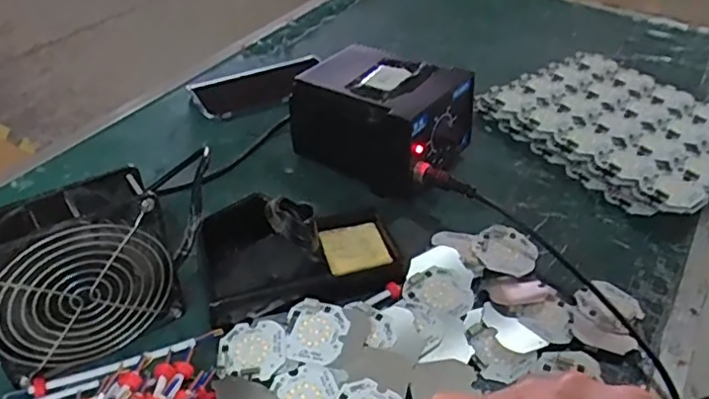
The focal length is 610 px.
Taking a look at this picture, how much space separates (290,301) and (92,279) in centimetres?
14.1

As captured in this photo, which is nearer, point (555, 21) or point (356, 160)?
point (356, 160)

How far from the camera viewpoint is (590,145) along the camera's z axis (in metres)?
0.588

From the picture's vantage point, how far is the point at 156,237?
0.397m

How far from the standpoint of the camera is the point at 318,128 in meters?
0.573

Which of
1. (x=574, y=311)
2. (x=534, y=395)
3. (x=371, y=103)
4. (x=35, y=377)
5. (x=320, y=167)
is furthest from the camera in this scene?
(x=320, y=167)

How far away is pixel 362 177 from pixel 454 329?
0.188 meters

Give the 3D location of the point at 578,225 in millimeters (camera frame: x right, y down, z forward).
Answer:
(200, 23, 542)

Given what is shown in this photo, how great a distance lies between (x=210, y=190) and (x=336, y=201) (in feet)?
0.386

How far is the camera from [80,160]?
0.607 metres

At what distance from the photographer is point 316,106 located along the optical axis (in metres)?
0.564

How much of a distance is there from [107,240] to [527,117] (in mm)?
431

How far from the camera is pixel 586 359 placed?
1.389 feet

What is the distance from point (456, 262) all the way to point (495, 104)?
0.236 m

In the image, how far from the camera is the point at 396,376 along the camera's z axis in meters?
0.412

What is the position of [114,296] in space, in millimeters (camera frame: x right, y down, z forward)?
(-159, 64, 401)

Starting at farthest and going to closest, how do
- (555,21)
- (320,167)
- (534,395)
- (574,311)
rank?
(555,21), (320,167), (574,311), (534,395)

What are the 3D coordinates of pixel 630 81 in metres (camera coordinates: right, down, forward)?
(0.314, -0.134, 0.688)

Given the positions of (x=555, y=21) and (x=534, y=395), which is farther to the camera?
(x=555, y=21)

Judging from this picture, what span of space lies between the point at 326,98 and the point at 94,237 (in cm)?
25.4

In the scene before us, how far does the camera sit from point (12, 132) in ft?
6.145

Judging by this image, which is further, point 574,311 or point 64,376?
point 574,311

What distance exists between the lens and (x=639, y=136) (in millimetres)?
603
